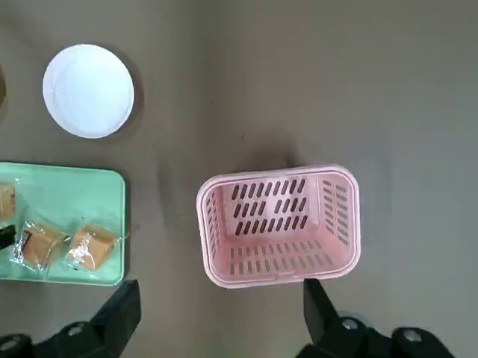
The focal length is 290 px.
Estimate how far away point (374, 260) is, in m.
0.666
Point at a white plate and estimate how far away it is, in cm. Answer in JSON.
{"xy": [88, 89], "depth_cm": 59.6}
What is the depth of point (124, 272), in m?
0.662
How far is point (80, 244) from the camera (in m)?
0.592
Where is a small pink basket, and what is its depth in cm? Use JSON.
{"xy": [276, 227], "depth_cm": 65.2}
